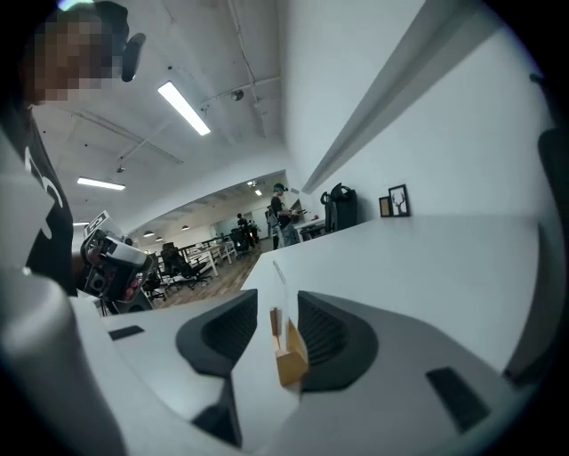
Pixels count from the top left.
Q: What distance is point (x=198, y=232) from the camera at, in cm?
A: 437.6
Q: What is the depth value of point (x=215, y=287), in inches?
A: 96.7
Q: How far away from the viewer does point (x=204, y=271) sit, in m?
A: 3.503
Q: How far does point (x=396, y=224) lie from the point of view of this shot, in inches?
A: 24.0
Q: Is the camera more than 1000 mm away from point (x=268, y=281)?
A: Nope
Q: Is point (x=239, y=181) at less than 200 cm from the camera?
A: Nope
